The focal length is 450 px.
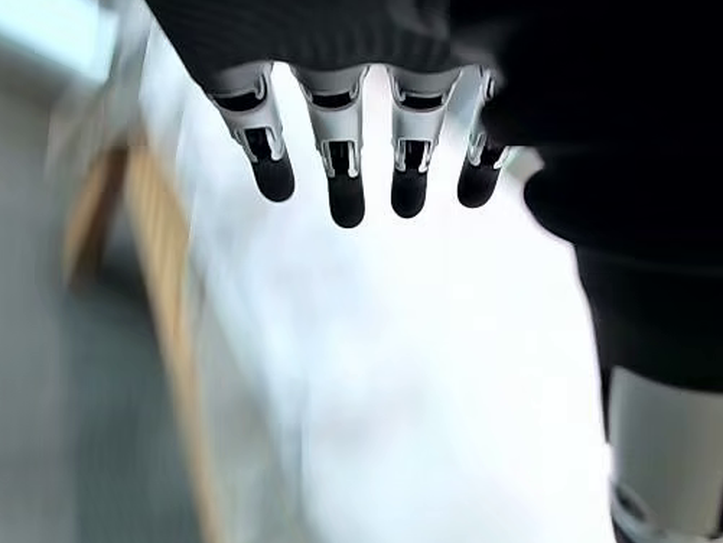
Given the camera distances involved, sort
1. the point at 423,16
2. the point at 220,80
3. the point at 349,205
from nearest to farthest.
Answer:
the point at 423,16 → the point at 220,80 → the point at 349,205

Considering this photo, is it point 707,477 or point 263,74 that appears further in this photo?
point 263,74

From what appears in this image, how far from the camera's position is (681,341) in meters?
0.063

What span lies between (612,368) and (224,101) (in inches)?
4.36

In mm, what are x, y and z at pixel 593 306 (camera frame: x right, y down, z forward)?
(39, 6, 74)

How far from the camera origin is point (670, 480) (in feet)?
0.242

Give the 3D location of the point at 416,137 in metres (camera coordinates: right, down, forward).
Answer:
(0.019, -0.045, 0.155)

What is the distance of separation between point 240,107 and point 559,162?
95 mm

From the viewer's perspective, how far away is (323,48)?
82 millimetres

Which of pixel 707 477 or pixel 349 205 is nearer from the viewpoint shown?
pixel 707 477

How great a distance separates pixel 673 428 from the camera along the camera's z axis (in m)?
0.070

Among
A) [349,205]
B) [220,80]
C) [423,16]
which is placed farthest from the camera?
[349,205]

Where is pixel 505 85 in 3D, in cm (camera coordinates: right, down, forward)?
(1.9, -2.5, 6.2)

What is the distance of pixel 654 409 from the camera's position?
0.233 feet

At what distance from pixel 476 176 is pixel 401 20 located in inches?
4.16

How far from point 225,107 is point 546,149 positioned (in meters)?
0.093

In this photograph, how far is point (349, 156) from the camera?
0.163m

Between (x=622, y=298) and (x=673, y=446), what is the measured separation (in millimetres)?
27

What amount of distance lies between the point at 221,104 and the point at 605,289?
0.341ft

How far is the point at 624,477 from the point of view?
80 millimetres

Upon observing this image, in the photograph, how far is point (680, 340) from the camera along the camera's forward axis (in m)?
0.064

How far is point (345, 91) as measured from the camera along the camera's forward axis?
12.8cm

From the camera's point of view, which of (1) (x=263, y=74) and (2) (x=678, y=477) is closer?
(2) (x=678, y=477)
